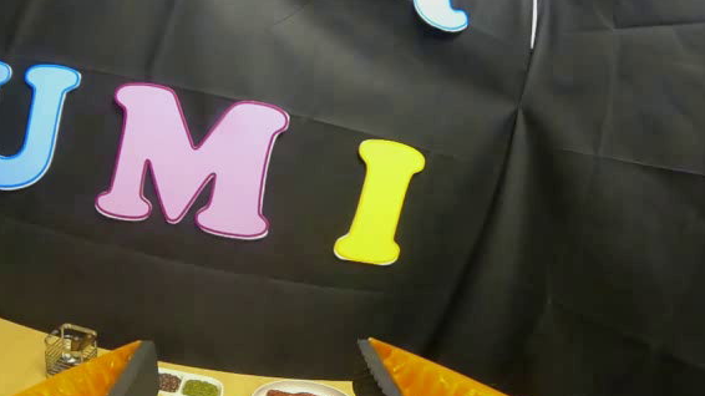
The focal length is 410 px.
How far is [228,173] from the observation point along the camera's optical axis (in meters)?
0.763

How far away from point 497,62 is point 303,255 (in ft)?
2.313

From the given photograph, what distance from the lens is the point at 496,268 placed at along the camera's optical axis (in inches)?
36.06

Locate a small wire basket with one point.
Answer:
(71, 346)

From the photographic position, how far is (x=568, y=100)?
84.8cm

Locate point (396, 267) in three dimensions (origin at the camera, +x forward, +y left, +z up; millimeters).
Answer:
(896, -102, -175)

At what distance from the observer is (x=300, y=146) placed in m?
0.802

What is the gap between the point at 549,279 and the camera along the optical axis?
82.6 centimetres

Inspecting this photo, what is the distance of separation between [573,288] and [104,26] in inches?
46.08

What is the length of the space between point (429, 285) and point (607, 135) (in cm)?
56.3

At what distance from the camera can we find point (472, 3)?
89.6cm

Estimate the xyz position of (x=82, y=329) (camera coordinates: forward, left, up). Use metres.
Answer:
(0.568, 0.457, -0.277)

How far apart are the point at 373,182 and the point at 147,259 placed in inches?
19.61

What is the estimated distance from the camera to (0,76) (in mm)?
589

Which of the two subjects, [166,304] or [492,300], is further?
[492,300]

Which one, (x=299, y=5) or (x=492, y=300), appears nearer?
(x=299, y=5)

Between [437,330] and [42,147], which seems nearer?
[42,147]

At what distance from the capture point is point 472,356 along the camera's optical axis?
2.980 feet
